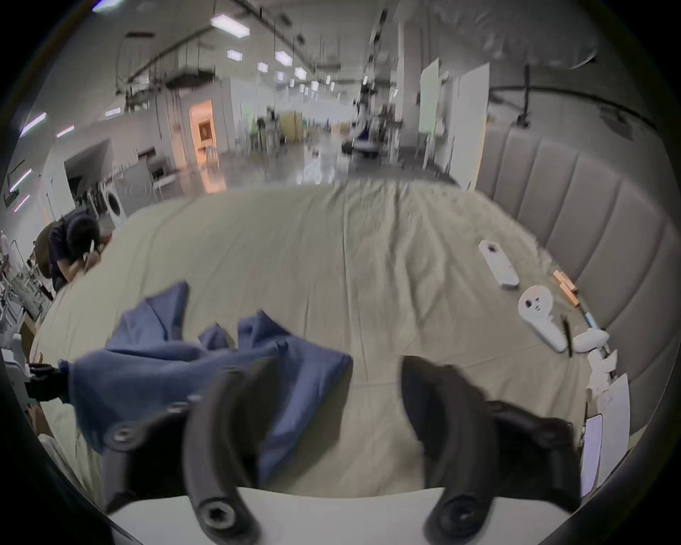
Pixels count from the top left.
### Hey, which is nearer the camera, the spot at (333,308) or the spot at (192,124)?
spot at (333,308)

### distance from camera to the spot at (325,262) in mm?
369

### Could you estimate how far the spot at (171,291) is from the camera in mm?
303

